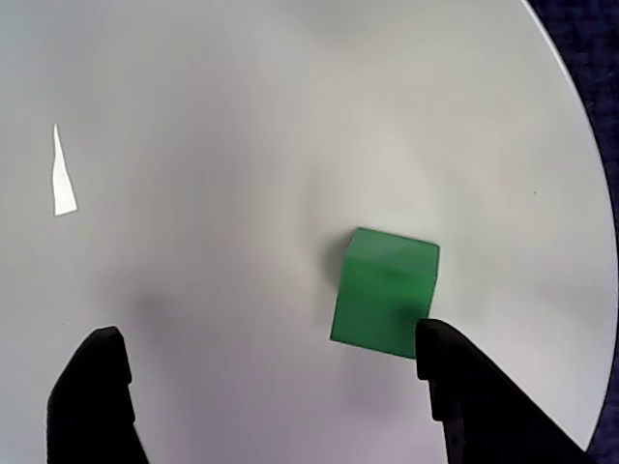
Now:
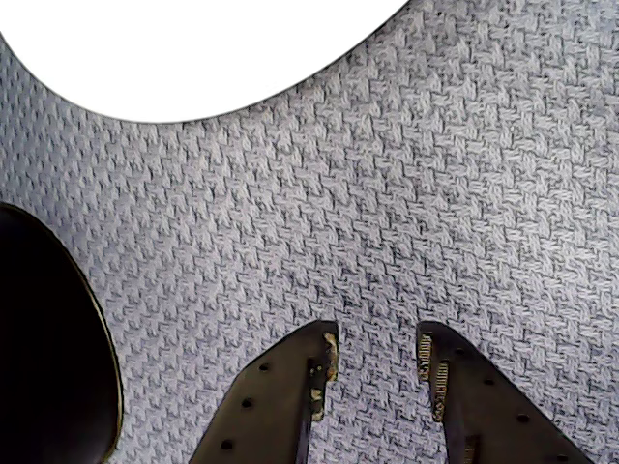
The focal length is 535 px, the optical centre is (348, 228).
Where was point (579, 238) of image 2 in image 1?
out of view
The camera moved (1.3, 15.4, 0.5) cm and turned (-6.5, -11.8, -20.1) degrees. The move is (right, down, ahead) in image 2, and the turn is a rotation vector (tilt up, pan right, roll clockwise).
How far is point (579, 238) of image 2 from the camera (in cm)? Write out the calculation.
Match in image 1: out of view, so can't triangulate
Depth ≈ 14.9 cm
